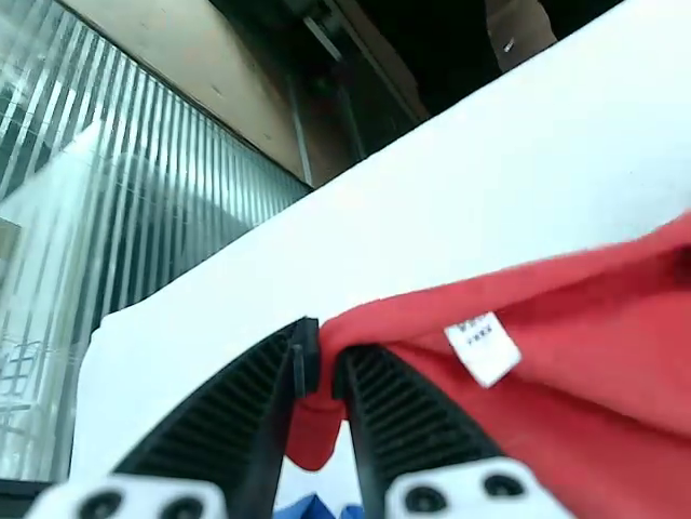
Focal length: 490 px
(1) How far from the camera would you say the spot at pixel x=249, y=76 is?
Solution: Close to 1616 mm.
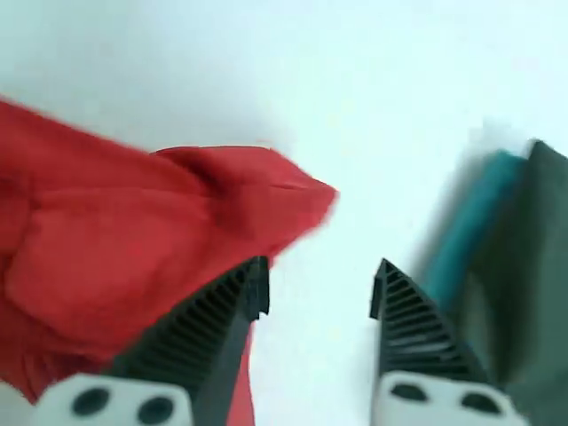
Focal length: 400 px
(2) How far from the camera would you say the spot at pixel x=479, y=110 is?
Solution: Close to 236 mm.
